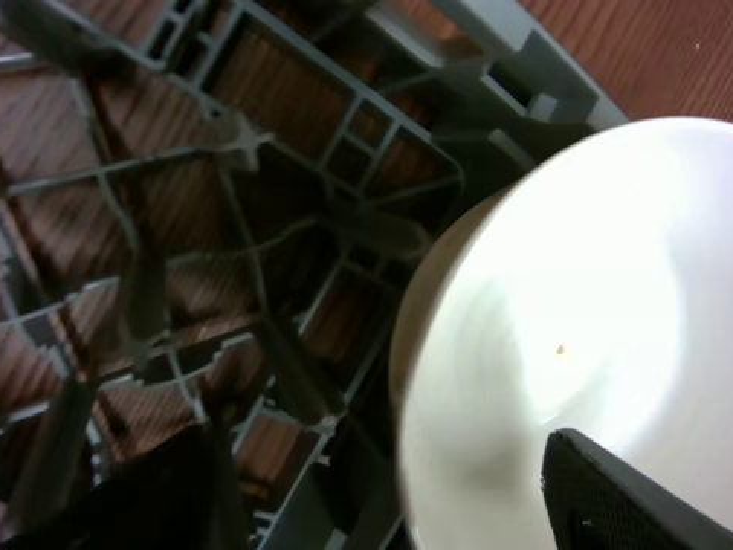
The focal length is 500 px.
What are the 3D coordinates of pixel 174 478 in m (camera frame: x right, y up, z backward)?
(-0.030, -0.032, -0.078)

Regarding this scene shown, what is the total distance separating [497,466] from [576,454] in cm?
6.9

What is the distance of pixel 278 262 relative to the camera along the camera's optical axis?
206 millimetres

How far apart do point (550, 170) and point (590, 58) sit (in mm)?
203

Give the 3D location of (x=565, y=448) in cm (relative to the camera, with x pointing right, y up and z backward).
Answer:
(3.5, -3.0, -8.5)

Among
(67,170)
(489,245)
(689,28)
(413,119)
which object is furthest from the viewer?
(689,28)

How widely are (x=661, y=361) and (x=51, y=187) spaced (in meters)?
0.21

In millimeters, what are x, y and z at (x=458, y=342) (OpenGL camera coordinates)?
(25, -18, -133)

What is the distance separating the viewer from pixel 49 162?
17.3cm

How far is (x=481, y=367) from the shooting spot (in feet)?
0.45

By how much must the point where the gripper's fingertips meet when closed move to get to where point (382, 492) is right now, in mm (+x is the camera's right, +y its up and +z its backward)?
(4, -46, -87)

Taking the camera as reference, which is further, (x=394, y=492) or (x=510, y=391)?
(x=394, y=492)

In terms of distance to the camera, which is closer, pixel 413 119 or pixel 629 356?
pixel 629 356

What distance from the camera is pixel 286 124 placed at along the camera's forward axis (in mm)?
199

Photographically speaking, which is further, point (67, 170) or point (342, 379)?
point (342, 379)

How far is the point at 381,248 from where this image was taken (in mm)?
146

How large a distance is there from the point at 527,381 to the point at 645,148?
0.238 feet

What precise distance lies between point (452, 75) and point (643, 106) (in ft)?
0.58

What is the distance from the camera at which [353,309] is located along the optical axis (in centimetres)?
22.4

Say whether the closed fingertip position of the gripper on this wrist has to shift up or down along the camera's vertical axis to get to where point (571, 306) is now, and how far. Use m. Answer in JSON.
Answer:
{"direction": "up", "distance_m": 0.025}

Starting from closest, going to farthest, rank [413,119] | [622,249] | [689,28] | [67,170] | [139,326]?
[139,326]
[622,249]
[67,170]
[413,119]
[689,28]

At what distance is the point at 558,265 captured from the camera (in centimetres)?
13.6

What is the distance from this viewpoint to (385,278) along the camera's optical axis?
0.22 m

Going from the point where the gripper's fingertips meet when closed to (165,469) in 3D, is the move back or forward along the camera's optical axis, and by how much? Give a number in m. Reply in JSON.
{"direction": "back", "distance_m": 0.020}

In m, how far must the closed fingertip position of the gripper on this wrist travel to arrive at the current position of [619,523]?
0.04

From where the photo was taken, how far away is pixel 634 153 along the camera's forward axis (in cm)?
10.6

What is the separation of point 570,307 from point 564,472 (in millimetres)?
68
